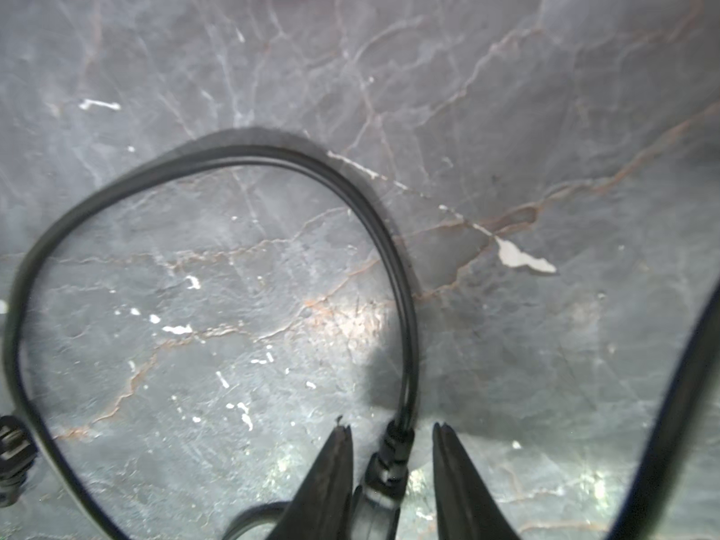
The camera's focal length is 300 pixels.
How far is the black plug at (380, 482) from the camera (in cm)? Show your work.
Actual span ~ 1.5 cm
Endpoints: (362, 478), (405, 488)
Span in pixels = sqrt((405 - 362)**2 + (488 - 478)**2) = 44 px
Depth = focal length * actual span / span in pixels = 300 * 1.5 / 44 = 10.2 cm
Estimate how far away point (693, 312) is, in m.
0.07
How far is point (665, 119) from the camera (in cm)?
6.5
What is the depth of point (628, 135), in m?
0.07
